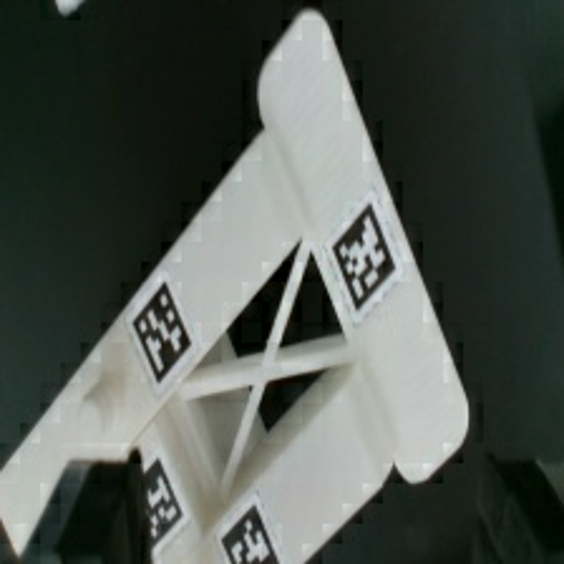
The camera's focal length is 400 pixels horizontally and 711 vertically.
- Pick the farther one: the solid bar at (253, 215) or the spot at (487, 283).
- the spot at (487, 283)
